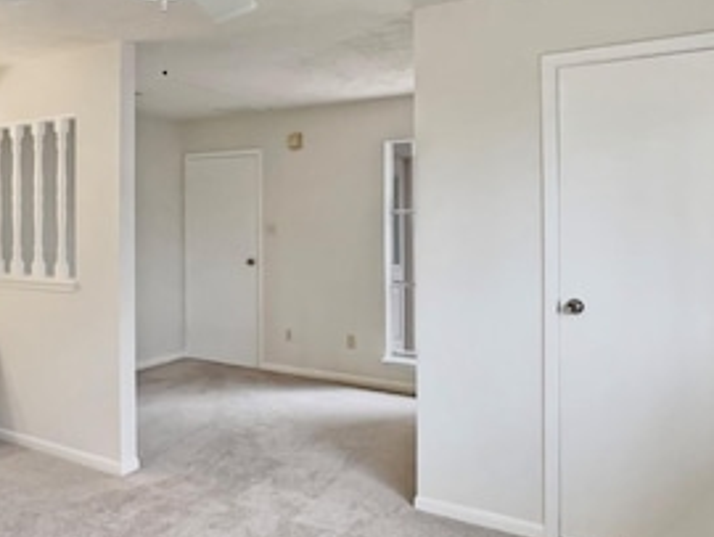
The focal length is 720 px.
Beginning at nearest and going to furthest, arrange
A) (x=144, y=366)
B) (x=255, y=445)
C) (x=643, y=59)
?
(x=643, y=59) → (x=255, y=445) → (x=144, y=366)

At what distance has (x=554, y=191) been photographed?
10.2 feet

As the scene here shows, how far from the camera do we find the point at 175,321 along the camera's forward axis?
260 inches

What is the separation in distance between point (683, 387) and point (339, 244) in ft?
11.1

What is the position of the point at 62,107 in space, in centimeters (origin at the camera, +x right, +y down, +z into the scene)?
(-164, -90, 370)

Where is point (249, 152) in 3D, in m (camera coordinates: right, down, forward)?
(-0.99, -1.04, 6.30)

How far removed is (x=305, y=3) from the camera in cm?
305

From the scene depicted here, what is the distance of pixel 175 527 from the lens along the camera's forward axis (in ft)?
10.1

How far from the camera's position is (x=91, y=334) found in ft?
12.1

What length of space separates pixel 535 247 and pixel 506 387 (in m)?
0.60

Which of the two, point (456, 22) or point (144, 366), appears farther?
point (144, 366)

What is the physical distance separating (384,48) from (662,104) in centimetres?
162

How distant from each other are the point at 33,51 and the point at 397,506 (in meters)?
2.94

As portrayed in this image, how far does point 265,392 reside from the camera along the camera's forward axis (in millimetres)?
5539

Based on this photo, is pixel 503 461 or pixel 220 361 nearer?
pixel 503 461

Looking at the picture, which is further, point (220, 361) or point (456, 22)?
point (220, 361)

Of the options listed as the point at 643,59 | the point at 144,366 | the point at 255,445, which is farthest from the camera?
the point at 144,366

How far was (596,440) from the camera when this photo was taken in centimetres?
314

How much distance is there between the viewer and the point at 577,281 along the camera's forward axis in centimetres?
312

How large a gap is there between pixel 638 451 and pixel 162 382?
3.70 m

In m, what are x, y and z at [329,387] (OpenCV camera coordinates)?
(-0.29, 0.92, 5.86)

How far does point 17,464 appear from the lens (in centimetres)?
363

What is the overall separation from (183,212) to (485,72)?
4.09 meters
